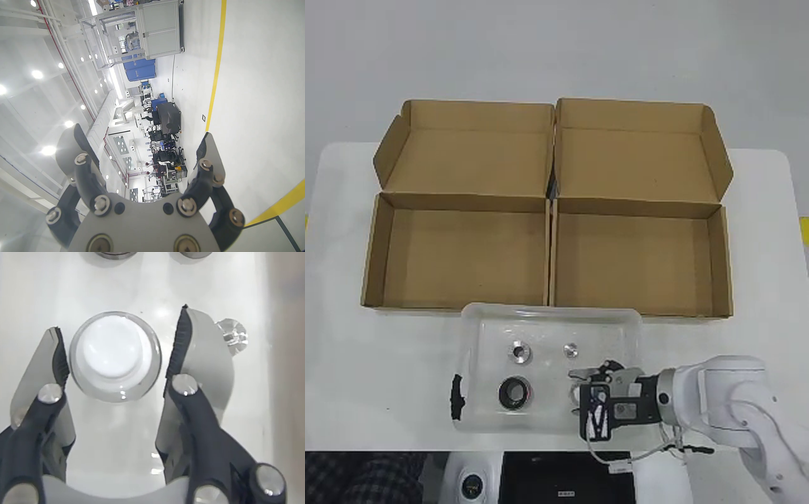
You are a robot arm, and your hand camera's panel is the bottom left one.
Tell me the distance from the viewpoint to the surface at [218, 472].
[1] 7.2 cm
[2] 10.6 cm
[1] 7.2 cm
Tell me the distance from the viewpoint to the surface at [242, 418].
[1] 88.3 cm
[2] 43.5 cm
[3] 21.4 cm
[3] 21.4 cm
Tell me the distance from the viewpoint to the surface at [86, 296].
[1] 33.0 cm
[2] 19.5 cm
[2] 19.5 cm
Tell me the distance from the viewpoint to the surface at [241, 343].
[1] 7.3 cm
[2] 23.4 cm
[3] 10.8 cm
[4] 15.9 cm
[4] 15.9 cm
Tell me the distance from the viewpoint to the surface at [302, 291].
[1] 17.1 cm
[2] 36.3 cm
[1] 17.1 cm
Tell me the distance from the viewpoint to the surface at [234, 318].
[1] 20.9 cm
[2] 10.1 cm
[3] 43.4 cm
[1] 20.9 cm
